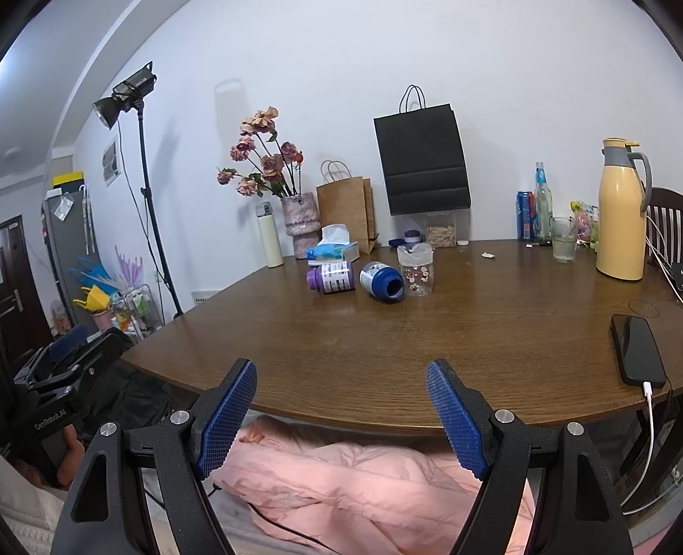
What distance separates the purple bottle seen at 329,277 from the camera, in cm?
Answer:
58.0 centimetres
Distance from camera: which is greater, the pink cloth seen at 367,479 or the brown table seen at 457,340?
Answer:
The brown table
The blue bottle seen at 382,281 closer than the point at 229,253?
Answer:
Yes
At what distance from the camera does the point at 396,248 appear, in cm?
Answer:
93.9 centimetres
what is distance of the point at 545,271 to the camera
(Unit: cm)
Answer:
50.1 centimetres
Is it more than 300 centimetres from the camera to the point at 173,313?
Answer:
No
